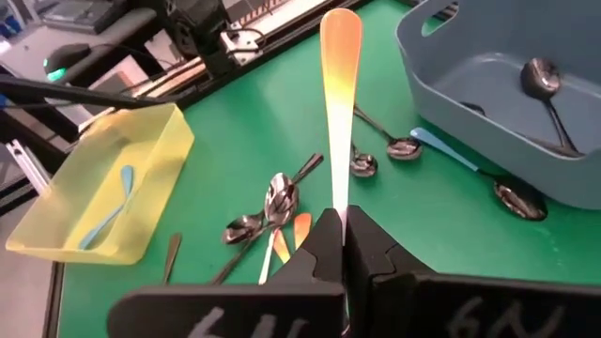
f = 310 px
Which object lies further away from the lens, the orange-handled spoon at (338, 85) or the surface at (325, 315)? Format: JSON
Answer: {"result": "orange-handled spoon at (338, 85)"}
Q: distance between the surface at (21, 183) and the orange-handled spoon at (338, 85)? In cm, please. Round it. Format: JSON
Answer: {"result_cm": 76}
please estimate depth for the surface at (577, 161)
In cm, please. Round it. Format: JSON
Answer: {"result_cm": 24}
